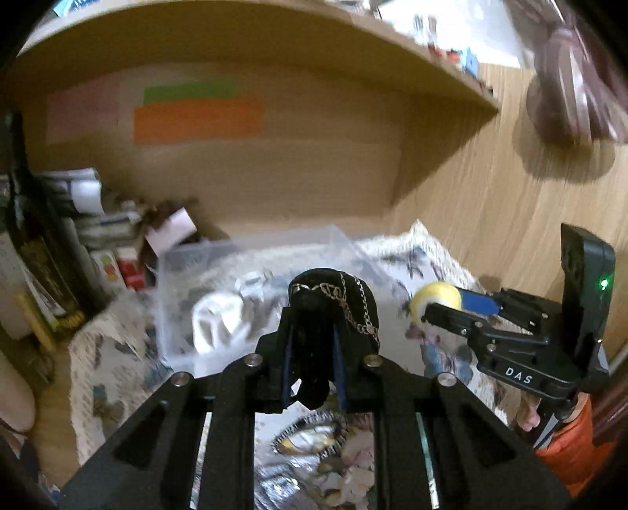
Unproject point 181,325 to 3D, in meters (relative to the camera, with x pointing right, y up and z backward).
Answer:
(-0.165, -0.090, -0.258)

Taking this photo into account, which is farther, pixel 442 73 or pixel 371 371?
pixel 442 73

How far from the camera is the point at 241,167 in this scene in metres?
0.366

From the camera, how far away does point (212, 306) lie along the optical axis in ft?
0.763

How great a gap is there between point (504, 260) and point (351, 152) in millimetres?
350

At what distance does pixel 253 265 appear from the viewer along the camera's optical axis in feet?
1.220

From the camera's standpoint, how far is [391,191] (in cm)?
53.9

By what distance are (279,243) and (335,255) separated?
125 millimetres

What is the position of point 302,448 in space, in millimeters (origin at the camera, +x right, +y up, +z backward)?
(-9, -160, -149)

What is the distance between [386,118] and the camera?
16.77 inches

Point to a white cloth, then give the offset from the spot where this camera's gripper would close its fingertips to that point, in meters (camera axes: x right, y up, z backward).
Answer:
(215, 317), offset (-0.098, -0.030, -0.092)

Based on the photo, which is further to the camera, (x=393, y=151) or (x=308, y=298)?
(x=393, y=151)

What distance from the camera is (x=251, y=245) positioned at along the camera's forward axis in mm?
316

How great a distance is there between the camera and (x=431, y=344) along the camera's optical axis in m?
0.285

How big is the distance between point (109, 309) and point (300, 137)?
1.256ft

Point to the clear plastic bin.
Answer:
(251, 251)

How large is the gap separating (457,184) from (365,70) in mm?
262

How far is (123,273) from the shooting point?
0.247 meters

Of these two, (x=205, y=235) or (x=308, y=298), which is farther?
(x=205, y=235)
